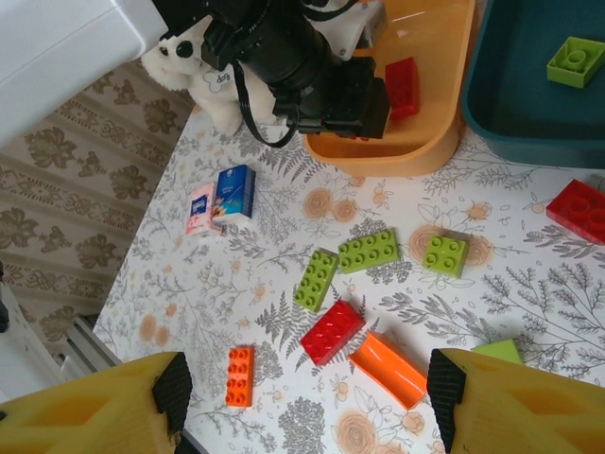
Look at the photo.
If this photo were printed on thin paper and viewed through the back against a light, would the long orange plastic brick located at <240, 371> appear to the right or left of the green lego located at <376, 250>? Right.
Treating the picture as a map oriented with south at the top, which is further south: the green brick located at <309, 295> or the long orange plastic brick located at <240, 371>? The green brick.
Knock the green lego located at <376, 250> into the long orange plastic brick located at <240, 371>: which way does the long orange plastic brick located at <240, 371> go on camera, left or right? Left.
